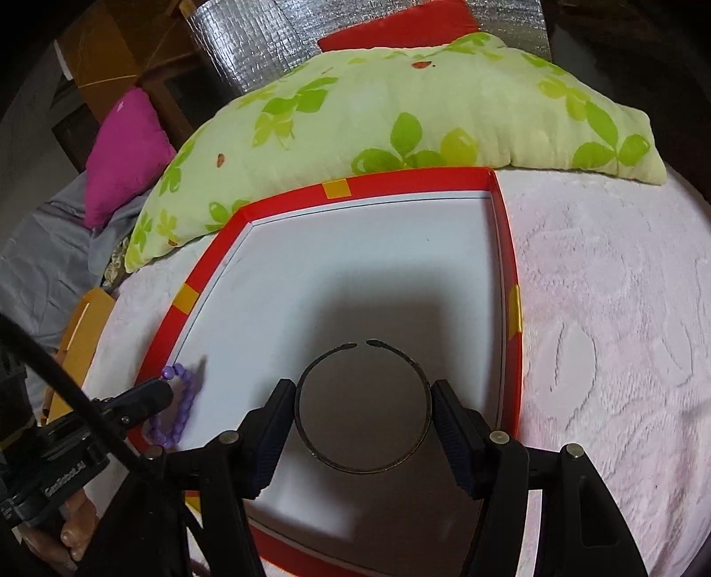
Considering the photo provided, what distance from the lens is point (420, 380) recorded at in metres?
0.13

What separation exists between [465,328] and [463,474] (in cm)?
8.5

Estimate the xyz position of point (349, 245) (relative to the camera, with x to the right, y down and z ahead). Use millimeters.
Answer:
(-8, -52, 205)

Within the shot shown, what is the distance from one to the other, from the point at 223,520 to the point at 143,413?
127mm

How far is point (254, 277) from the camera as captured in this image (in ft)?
0.75

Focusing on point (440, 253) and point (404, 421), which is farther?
point (440, 253)

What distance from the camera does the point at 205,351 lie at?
20.2 centimetres

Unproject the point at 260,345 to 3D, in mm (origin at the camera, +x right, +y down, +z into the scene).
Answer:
(-70, 23, 182)

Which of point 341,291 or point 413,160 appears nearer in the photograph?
point 341,291

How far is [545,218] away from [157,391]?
0.30 metres

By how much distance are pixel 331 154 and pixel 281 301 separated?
0.498 ft

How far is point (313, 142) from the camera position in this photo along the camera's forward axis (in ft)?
0.76

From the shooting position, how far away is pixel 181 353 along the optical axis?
21.4 centimetres

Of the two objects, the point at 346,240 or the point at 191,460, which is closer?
the point at 191,460

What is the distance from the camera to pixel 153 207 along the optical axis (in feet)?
1.13

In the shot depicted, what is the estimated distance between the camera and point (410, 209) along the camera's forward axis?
0.679 ft

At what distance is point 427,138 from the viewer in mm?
203

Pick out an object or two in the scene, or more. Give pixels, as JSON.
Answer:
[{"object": "magenta cushion", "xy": [124, 155]}, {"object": "yellow box", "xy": [82, 320]}, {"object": "dark metal open bangle", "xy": [362, 406]}]
